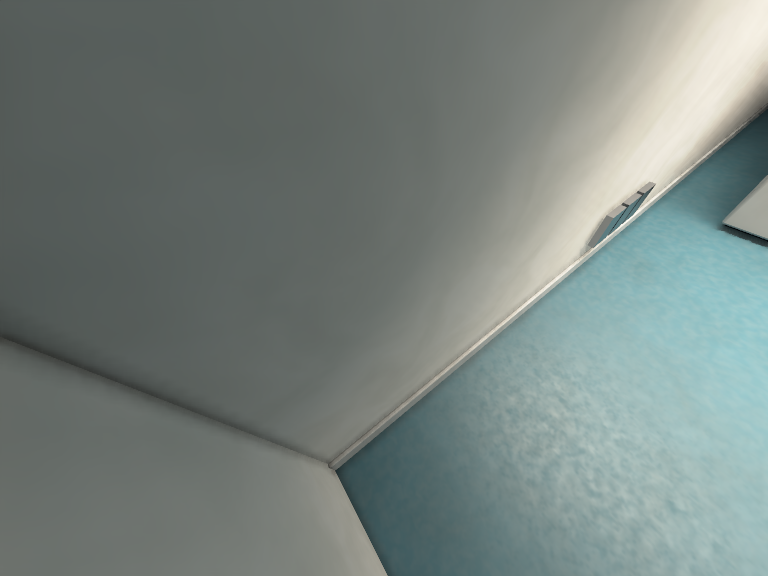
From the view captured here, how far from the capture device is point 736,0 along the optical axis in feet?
3.05

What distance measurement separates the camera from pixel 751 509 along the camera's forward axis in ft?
3.83

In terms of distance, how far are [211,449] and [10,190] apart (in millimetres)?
510

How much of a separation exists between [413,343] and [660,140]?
5.526ft

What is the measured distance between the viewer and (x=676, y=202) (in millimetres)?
2365

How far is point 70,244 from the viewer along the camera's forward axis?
11.62 inches

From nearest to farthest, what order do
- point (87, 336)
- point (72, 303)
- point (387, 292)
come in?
point (72, 303), point (87, 336), point (387, 292)

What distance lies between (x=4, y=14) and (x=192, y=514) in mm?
579

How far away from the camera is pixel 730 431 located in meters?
1.34

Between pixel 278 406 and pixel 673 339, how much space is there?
2.24 meters

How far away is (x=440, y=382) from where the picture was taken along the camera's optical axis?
5.352 feet

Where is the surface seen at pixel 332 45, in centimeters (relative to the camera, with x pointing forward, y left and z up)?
(32.7, 6.2, 29.3)

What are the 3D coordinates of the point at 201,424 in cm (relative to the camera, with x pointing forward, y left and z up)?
(56.5, 38.1, -28.5)

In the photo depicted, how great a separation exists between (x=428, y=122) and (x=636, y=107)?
1.03 meters

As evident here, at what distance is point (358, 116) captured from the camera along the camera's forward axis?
39.8cm

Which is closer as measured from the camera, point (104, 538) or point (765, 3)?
point (104, 538)

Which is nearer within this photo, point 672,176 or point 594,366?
point 594,366

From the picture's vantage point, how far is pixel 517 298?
1634mm

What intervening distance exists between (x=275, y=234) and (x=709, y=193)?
369.2cm

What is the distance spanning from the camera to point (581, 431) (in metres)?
1.41

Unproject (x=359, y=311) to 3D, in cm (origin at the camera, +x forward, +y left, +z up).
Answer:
(70.8, 6.4, -6.1)

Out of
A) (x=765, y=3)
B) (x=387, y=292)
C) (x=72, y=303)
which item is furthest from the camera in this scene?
(x=765, y=3)

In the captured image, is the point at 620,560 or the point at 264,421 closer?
the point at 264,421
